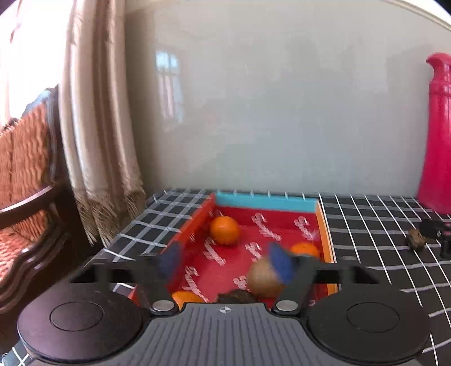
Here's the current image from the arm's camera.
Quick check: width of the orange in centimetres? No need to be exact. Roughly 5 centimeters.
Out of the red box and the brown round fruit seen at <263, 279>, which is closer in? The brown round fruit is closer.
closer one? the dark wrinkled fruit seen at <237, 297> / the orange The dark wrinkled fruit is nearer.
